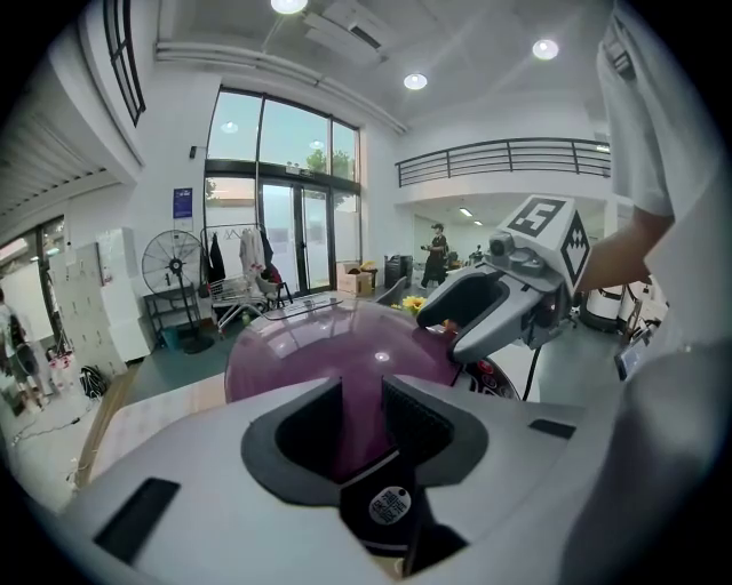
At what distance from the camera does the spot at pixel 506,202 appear (metres)? Answer in a sentence.
Answer: The depth is 3.4m.
From where this photo was taken, how far away is the spot at pixel 299,142 (metres)? Tell me briefly.
Answer: 2.9m.
Along the viewing direction, how far away is the spot at pixel 304,229 (metres)? Tell me briefly.
Answer: Looks like 3.4m.
In this picture, how far from the camera is the spot at pixel 299,146 (metres)? Tell me briefly.
Answer: Maybe 2.9m.
Let me know the depth of the spot at pixel 357,133. In metres, please. Tell me briefly.
Answer: Somewhere near 3.8m.
The spot at pixel 206,257 is how far from the camera (metres)? Tell me briefly.
Answer: Maybe 2.0m.
What distance is the spot at pixel 215,203 from the camera at (metres)? Answer in a sentence.
Answer: The depth is 2.2m.
